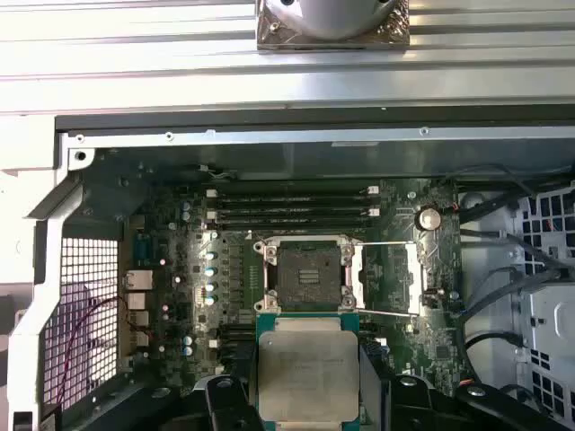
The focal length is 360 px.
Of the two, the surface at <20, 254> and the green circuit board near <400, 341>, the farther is the green circuit board near <400, 341>.
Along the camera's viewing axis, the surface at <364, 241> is 33.5 cm out.
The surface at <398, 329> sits 32.8 cm from the camera.
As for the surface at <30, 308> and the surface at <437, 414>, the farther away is the surface at <30, 308>.
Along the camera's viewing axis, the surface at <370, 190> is 32.2 cm out.
